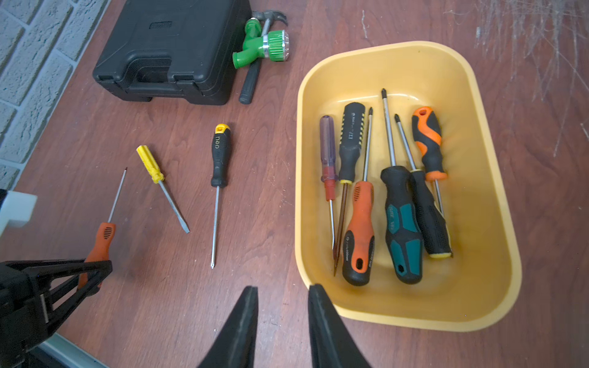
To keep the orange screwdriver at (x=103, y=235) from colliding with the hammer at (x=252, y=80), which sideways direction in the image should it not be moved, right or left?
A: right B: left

A

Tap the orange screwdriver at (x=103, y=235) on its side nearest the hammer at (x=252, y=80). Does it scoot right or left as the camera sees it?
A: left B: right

A

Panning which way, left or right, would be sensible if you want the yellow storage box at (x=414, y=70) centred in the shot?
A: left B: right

B

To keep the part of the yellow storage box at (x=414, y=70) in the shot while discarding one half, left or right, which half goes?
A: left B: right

A

